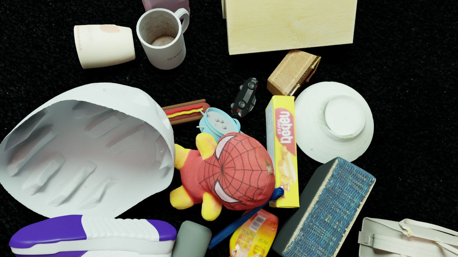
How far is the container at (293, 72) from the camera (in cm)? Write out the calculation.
Opposite edges: (307, 52), (273, 95)
Real size ≈ 11.1 cm
Apparent size = √((307 - 273)² + (95 - 52)²) = 55 px
Focal length ≈ 330 px
Distance from the camera = focal length · real size / apparent size = 330 · 11.1 / 55 = 66.6 cm
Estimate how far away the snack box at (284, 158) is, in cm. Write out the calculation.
Opposite edges: (279, 95), (284, 208)
Real size ≈ 21.2 cm
Apparent size = √((284 - 279)² + (208 - 95)²) = 113 px
Distance from the camera = focal length · real size / apparent size = 330 · 21.2 / 113 = 61.9 cm
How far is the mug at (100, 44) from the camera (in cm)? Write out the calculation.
Opposite edges: (75, 46), (134, 46)
Real size ≈ 11.9 cm
Apparent size = 134 - 75 = 59 px
Distance from the camera = focal length · real size / apparent size = 330 · 11.9 / 59 = 66.6 cm
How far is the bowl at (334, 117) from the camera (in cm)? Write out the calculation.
Opposite edges: (324, 81), (324, 163)
Real size ≈ 16.1 cm
Apparent size = 163 - 81 = 82 px
Distance from the camera = focal length · real size / apparent size = 330 · 16.1 / 82 = 64.8 cm
